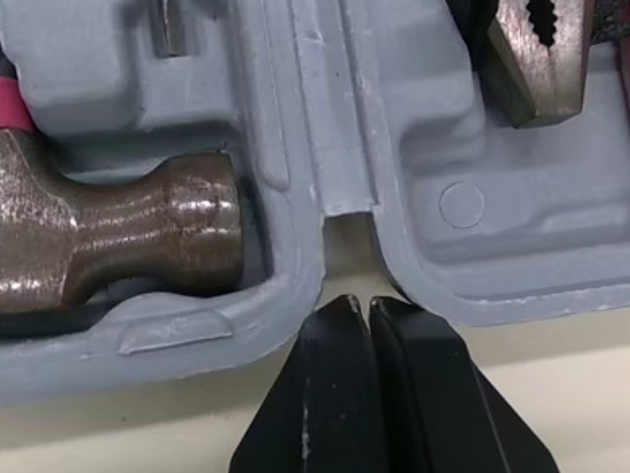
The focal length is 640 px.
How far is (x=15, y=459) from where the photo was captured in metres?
0.109

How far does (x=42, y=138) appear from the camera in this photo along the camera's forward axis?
0.099 metres

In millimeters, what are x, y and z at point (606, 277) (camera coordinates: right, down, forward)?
(47, 7, 101)

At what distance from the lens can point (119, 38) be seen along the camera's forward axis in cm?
9.5

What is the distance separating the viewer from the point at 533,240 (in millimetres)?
110

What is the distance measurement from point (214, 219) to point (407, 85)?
0.122 ft

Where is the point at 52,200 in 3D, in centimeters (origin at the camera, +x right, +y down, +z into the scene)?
(-3.8, -0.5, 9.3)

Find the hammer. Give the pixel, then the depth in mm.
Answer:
(42, 222), 92 mm

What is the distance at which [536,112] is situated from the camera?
10.4 cm

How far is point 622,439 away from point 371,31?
0.283 feet

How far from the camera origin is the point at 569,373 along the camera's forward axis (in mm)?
116

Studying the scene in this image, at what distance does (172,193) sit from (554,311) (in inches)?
2.41

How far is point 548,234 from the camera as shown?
112mm

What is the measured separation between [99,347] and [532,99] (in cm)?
7.7

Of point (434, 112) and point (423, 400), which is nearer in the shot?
point (423, 400)

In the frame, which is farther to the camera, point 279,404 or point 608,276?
point 608,276

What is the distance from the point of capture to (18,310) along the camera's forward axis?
0.091 meters

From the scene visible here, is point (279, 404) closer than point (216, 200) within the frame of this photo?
Yes
